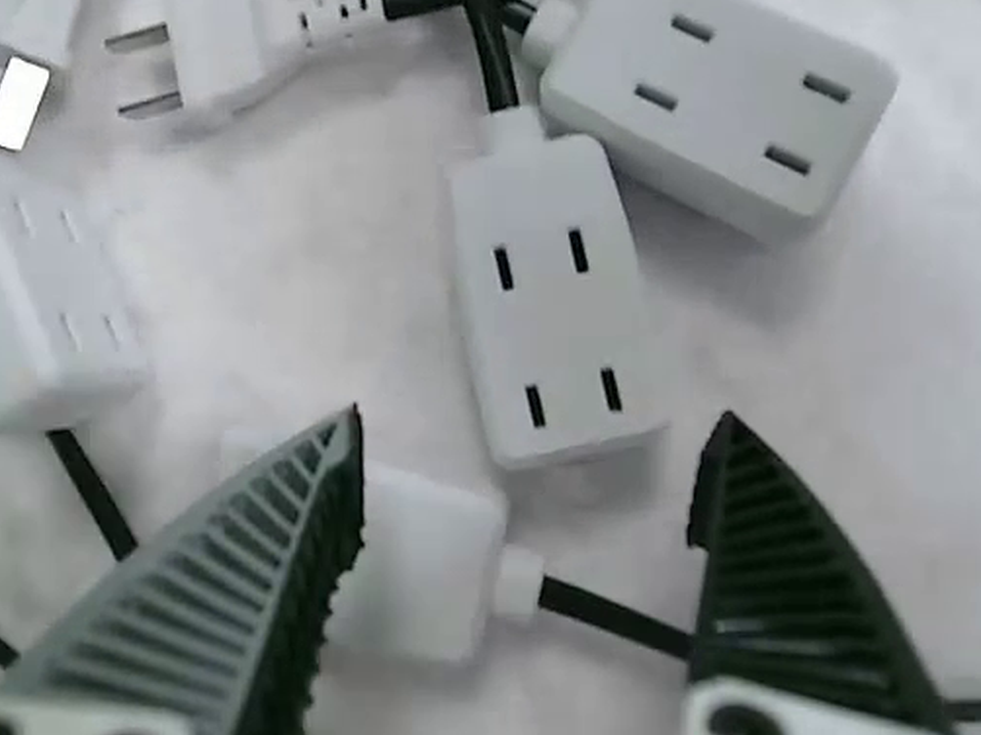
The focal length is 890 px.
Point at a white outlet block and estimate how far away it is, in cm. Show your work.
Position in the image: (550, 296)
Endpoints: (507, 112), (588, 454)
Apparent span = √((588 − 507)² + (454 − 112)²) = 351 px
Real span ≈ 5.4 cm
Depth = focal length × real span ÷ apparent span = 890 × 5.4 ÷ 351 = 13.7 cm
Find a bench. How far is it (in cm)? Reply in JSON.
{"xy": [882, 393], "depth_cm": 13.7}
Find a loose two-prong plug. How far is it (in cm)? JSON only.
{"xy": [208, 61], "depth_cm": 14.4}
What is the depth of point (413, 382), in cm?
14.3
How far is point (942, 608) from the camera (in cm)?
13.6
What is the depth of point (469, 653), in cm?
14.3
